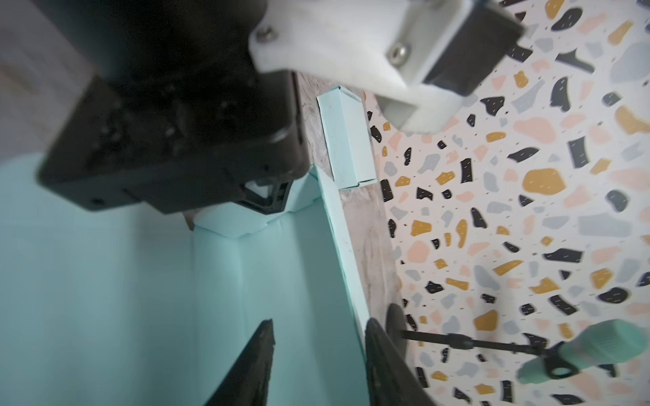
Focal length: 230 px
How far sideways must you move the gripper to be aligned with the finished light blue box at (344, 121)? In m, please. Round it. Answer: Roughly 0.04 metres to the right for the finished light blue box at (344, 121).
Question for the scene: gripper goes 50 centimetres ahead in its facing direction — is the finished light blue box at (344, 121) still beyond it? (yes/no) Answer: No.
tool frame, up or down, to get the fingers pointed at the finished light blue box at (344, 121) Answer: In the end effector's frame, the vertical direction toward the finished light blue box at (344, 121) is up.
